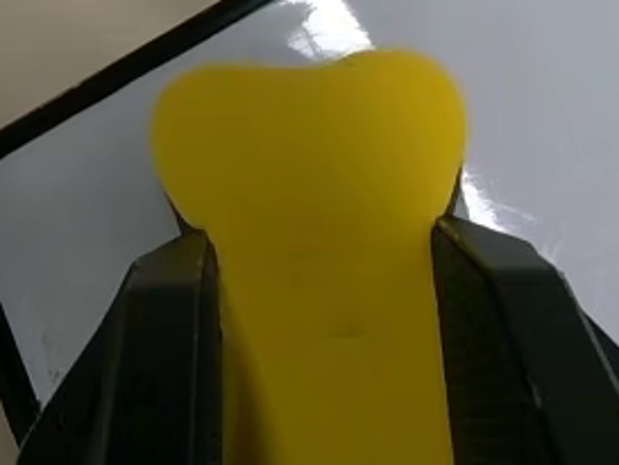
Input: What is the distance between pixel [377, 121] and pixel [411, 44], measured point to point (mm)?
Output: About 31mm.
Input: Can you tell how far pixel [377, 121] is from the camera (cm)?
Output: About 10.4cm.
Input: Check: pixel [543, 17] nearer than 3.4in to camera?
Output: No.
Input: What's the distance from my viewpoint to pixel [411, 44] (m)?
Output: About 0.131m.
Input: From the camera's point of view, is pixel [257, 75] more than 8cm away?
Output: Yes.
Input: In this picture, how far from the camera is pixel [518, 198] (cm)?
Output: About 12.2cm.
